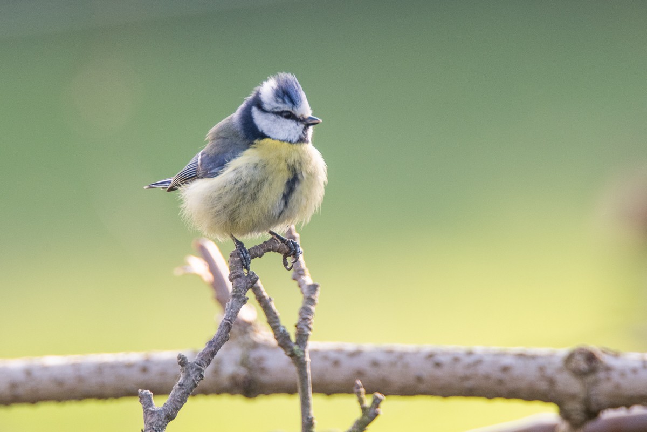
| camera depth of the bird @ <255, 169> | 46.8 cm |
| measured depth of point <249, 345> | 46.5 cm |
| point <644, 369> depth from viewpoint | 42.8 cm |
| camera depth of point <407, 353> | 45.1 cm |
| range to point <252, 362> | 46.2 cm |
